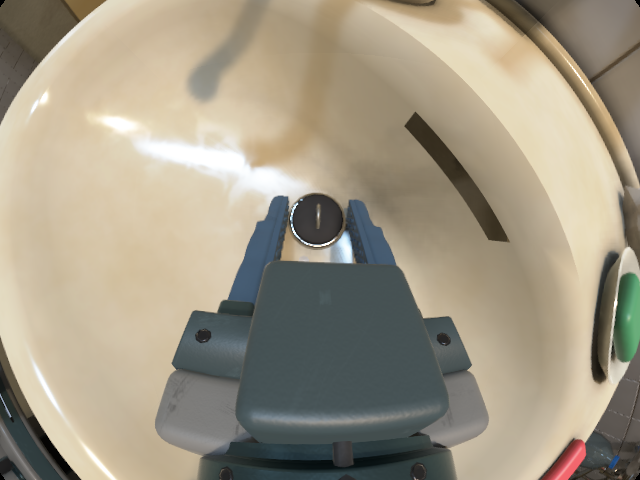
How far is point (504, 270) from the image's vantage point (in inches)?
4.00

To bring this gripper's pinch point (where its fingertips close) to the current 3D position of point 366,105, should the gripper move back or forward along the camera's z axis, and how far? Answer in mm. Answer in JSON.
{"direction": "back", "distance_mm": 49}

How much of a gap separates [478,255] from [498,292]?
1.06 inches

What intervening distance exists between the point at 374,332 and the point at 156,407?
158 mm

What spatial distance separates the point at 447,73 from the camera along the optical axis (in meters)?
0.07

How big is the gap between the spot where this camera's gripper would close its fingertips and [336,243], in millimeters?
38

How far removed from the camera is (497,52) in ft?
0.25

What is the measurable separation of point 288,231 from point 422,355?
0.17 m

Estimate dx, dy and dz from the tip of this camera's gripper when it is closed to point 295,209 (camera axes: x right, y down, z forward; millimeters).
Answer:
(-18, -1, 18)

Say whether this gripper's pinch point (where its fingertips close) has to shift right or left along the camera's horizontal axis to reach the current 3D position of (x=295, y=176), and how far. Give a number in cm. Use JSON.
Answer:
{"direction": "left", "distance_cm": 1.9}

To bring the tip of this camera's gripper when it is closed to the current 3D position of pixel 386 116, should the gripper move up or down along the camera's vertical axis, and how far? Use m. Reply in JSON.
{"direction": "up", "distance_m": 0.044}

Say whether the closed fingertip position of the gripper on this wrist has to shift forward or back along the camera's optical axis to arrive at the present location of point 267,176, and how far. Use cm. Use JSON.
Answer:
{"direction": "forward", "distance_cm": 2.5}

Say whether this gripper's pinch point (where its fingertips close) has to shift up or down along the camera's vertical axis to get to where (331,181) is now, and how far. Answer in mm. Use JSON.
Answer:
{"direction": "up", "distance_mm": 26}

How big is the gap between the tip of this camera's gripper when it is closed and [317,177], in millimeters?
40

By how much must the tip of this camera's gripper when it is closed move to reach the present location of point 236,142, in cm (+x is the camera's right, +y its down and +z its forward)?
(-7.1, -6.2, 1.9)

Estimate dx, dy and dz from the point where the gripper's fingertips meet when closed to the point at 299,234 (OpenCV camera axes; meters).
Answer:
(-0.014, 0.018, 0.016)

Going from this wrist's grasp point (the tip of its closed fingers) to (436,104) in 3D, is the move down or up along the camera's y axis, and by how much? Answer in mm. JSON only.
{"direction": "up", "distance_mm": 37}

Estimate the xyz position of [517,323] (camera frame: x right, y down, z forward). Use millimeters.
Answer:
(118, 50, 102)

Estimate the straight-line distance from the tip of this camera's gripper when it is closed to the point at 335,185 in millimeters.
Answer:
37

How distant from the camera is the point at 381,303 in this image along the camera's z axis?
0.04m
